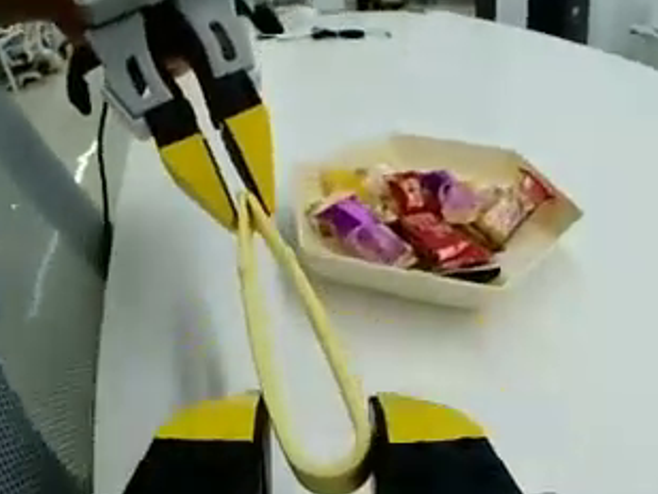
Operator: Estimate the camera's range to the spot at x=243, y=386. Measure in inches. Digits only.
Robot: 8.7
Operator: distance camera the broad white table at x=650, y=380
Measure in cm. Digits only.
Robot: 19.6
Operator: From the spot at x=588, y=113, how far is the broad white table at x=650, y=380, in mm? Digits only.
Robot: 496
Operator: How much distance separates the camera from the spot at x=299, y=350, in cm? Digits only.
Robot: 24.1
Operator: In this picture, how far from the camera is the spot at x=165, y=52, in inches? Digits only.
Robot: 8.8
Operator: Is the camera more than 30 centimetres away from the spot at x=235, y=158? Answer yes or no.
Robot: no
